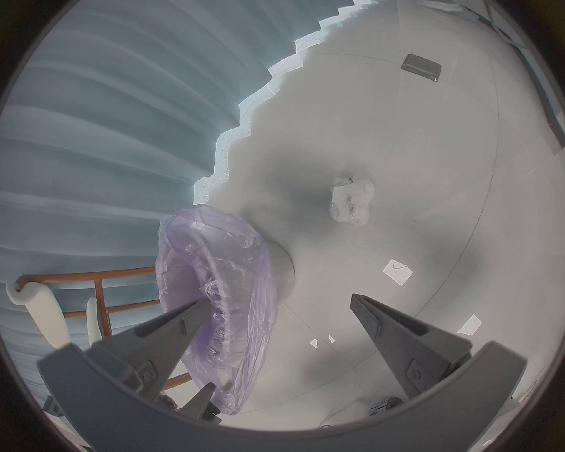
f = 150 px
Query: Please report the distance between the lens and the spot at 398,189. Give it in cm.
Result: 25.9 cm.
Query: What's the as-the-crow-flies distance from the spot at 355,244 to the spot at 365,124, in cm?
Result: 28.7 cm.
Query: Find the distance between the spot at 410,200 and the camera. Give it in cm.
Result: 24.5 cm.
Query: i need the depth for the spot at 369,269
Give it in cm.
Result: 28.1 cm.
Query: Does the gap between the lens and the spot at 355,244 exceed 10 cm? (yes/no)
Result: Yes.
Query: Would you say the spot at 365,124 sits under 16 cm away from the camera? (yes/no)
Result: No.
